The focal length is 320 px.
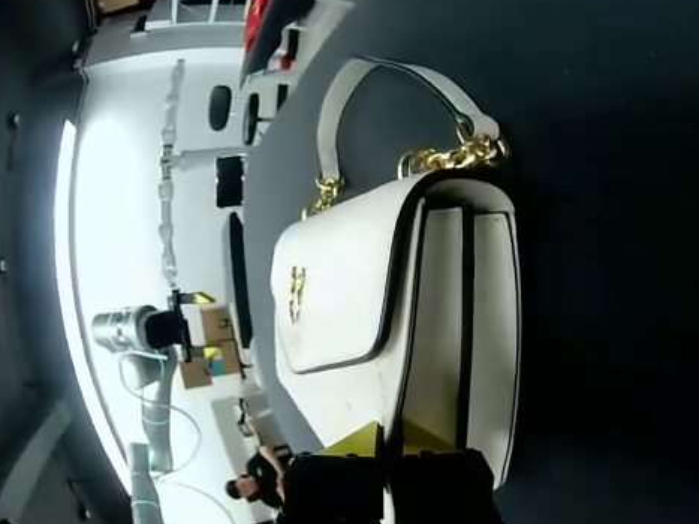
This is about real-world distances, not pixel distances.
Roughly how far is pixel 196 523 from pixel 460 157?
4.478 m

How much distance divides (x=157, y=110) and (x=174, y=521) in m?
4.600

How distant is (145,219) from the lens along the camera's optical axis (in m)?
2.606

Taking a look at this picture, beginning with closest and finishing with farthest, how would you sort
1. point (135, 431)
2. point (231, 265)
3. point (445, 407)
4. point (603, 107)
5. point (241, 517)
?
point (603, 107), point (445, 407), point (231, 265), point (135, 431), point (241, 517)

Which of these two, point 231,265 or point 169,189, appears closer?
point 231,265

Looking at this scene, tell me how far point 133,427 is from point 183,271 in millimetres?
1698

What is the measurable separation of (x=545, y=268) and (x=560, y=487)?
3.61 inches

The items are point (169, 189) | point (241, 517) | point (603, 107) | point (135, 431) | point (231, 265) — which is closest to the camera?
point (603, 107)

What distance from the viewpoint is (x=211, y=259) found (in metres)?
2.978

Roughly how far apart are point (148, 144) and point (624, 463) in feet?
11.496

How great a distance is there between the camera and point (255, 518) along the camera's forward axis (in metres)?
3.044

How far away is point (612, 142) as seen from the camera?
7.0 centimetres

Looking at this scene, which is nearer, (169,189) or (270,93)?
(169,189)

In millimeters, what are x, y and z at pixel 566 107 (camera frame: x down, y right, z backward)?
(-59, 74, -84)

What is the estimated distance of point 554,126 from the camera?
0.090 meters

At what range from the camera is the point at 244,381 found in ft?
9.345

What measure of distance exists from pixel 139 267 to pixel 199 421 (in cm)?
168.4

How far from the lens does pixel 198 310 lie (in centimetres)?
269.4

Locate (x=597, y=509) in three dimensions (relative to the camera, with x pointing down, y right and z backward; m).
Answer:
(0.092, 0.093, -0.063)

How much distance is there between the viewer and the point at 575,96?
8.0 cm

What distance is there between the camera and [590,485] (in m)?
0.070

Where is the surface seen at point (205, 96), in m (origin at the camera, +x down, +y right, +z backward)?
(-1.815, -1.582, -2.843)

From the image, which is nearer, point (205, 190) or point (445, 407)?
point (445, 407)
